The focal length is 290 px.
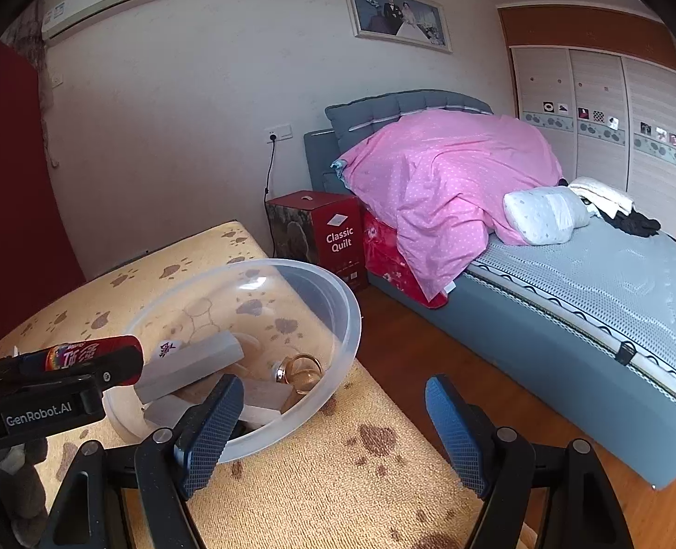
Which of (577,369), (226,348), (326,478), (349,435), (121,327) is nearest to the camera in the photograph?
(326,478)

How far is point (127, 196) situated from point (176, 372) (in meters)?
1.572

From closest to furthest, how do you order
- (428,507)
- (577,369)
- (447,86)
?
(428,507)
(577,369)
(447,86)

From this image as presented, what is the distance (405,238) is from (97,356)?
3.734 ft

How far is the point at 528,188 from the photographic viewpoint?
107.0 cm

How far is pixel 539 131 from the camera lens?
156.4 centimetres

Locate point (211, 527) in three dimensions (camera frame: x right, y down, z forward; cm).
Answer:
(-7.2, 13.8, 10.0)

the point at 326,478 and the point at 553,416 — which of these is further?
the point at 553,416

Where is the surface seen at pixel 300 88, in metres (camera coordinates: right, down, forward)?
(-0.229, -1.171, 1.506)

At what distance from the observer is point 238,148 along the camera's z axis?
1.475 m

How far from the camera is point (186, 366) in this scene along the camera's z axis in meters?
0.175

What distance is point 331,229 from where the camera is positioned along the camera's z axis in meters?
1.332

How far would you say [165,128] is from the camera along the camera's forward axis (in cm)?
121.3

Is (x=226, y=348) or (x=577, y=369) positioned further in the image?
(x=577, y=369)

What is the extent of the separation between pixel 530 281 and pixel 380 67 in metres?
1.821

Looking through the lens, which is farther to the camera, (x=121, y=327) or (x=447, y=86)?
(x=447, y=86)

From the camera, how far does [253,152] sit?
1.527 m

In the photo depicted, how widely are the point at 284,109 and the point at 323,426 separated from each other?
1.781 m

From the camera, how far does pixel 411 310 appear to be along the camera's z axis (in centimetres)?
133.5

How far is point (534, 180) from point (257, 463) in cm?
155.6

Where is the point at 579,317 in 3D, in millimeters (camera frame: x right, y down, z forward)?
(722, 106, 619)

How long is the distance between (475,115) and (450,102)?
59.8 cm

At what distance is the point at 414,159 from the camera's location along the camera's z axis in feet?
3.421
